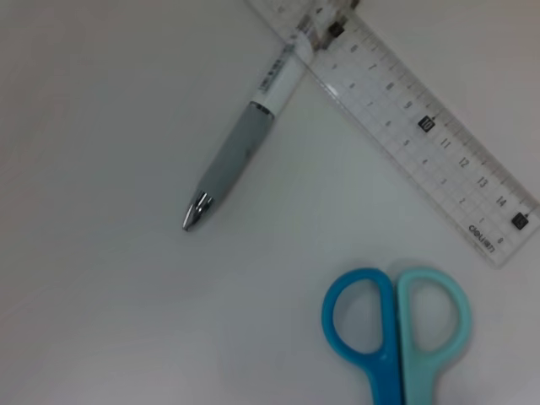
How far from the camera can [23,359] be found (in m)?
0.19

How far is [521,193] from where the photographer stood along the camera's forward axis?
19.2 centimetres

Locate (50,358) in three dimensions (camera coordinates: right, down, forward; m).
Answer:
(-0.085, 0.058, 0.194)

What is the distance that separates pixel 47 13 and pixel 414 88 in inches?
6.05

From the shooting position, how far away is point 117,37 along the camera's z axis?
0.21m

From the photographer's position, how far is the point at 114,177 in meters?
0.20

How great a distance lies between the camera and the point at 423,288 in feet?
0.62

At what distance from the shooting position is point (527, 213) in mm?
191

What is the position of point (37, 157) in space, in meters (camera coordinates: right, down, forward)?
(-0.095, -0.018, 0.206)

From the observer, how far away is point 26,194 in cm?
20.4

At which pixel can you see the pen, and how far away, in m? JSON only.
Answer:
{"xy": [245, 148], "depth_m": 0.195}

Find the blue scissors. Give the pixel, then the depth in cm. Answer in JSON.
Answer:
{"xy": [396, 325], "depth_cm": 18.6}

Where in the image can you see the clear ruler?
(414, 126)

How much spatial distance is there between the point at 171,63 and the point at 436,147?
110mm

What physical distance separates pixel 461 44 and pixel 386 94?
0.04 metres

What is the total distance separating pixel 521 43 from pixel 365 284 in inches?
4.41

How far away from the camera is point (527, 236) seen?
0.625 ft
